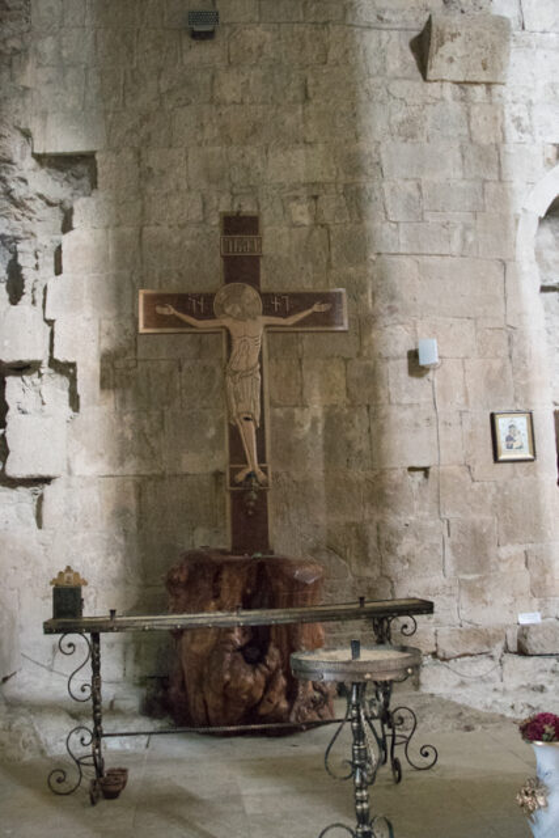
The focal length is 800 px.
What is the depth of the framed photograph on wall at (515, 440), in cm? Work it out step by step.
Edge pixels: (512, 411), (512, 462)
Real size ≈ 32.4 cm
Size in the image = 462 − 411 = 51 px
Depth = focal length × real size ÷ size in the image = 800 × 32.4 ÷ 51 = 508.2 cm
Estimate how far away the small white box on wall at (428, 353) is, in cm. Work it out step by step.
Edge pixels: (428, 338), (428, 368)
Real size ≈ 18.6 cm
Size in the image = 368 − 338 = 30 px
Depth = focal length × real size ÷ size in the image = 800 × 18.6 ÷ 30 = 496.0 cm
